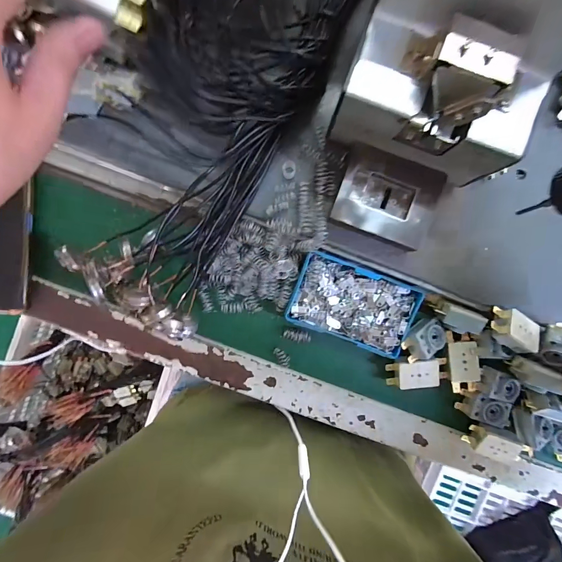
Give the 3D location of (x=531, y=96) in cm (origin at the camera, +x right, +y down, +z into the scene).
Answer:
(16.5, -12.2, 21.5)

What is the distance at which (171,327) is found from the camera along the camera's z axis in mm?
262

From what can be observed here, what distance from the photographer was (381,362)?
334mm

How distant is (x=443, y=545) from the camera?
11.26 inches

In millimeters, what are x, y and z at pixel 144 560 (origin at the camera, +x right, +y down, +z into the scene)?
(-80, 164, 191)

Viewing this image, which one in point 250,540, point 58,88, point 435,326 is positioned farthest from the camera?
point 435,326

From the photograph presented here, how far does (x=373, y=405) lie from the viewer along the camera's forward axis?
1.094 ft

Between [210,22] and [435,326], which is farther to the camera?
[435,326]

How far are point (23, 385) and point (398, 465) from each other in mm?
751

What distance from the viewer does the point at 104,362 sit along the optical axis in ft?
2.761

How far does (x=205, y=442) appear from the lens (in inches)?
12.41

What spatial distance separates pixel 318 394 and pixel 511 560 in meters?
0.504

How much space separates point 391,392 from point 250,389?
144 millimetres

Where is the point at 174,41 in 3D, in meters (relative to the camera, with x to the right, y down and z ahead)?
(-0.084, -0.190, 0.258)

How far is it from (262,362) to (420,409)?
171mm

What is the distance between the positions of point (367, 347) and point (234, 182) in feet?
0.640

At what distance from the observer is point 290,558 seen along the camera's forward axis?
22.6cm

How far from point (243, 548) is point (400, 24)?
0.353 metres

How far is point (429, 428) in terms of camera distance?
1.103ft

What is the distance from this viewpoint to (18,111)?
0.150 meters

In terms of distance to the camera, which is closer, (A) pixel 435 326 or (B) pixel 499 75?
(B) pixel 499 75

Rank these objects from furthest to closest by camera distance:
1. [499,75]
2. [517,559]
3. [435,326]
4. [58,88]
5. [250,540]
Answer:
[517,559] > [435,326] > [250,540] > [499,75] > [58,88]

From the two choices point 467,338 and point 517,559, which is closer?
point 467,338
